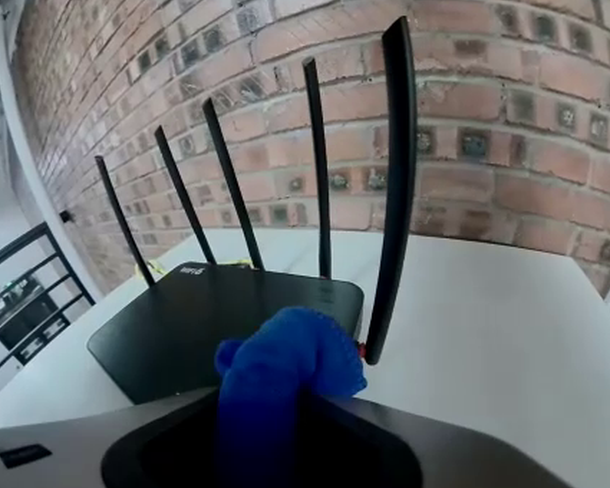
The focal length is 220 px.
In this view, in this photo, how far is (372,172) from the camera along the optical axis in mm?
365

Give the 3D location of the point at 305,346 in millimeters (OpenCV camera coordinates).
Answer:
(1, 52, 102)

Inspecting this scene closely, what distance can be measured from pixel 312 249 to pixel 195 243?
11.73 inches

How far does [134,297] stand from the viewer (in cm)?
30.9

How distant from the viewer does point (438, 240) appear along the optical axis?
35.8 centimetres

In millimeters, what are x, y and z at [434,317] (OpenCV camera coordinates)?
(144, 75, 217)

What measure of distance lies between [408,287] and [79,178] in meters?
1.40

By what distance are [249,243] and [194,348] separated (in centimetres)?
13.5

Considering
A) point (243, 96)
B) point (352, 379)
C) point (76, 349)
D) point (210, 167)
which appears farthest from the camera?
point (210, 167)

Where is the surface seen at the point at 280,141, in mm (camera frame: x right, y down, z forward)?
(-41, -192, 392)

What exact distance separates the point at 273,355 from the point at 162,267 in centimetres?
41.1

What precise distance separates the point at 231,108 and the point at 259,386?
0.47 m

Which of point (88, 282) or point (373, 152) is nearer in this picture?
point (373, 152)

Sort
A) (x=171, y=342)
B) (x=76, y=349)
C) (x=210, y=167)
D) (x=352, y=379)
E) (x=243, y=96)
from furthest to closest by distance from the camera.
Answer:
(x=210, y=167) → (x=243, y=96) → (x=76, y=349) → (x=171, y=342) → (x=352, y=379)

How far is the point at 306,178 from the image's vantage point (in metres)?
0.41

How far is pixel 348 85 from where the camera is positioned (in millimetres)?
313

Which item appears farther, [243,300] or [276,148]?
[276,148]

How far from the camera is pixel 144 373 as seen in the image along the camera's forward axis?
12.4 cm

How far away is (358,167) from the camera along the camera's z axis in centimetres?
36.9

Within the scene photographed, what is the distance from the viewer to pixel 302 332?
0.350ft

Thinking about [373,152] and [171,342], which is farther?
[373,152]

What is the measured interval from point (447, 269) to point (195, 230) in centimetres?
35.5

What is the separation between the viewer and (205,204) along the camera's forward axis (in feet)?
1.73
